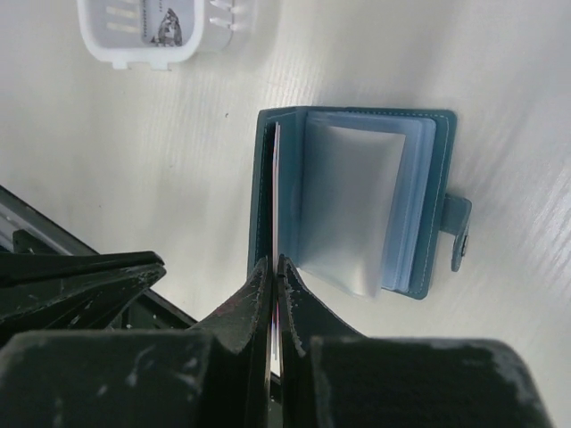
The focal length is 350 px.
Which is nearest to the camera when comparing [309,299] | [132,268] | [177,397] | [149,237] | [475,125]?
[177,397]

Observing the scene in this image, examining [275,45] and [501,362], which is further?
[275,45]

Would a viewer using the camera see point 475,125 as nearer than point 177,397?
No

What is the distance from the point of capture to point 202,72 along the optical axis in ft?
0.787

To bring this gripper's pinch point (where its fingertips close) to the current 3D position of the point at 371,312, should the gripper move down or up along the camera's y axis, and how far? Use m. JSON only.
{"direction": "down", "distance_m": 0.041}

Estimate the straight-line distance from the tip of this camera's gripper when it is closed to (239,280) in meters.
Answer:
0.130

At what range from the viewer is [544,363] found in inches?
7.08

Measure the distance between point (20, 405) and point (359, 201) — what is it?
0.140m

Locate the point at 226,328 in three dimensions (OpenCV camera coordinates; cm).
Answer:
(-1.3, 2.4, 7.6)

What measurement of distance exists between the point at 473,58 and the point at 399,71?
0.112ft

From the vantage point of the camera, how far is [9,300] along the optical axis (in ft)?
0.495

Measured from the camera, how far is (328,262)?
17.3 centimetres

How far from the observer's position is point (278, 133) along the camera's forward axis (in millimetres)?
145

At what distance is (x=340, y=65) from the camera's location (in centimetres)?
19.4

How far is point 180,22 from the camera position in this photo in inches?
9.34

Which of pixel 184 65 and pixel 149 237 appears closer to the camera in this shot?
pixel 184 65

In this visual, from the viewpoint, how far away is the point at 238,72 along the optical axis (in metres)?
0.226

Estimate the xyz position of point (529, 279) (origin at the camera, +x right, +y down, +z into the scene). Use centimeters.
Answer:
(12.3, 3.1, 17.4)

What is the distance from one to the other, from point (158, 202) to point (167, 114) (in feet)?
0.244

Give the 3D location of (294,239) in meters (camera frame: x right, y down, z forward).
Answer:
(0.005, 0.011, 0.172)

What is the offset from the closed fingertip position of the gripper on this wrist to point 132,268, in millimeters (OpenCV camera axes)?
(-81, 9, 44)

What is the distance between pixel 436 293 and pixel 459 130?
0.091 m

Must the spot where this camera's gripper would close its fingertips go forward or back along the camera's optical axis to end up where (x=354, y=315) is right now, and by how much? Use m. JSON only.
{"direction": "forward", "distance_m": 0.080}

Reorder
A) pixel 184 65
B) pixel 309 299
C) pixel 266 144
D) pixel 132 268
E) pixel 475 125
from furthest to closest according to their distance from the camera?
pixel 184 65, pixel 132 268, pixel 475 125, pixel 266 144, pixel 309 299

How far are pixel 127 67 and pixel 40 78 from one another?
0.598ft

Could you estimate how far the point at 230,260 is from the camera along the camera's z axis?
27.1 cm

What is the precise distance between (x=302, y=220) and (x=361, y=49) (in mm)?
98
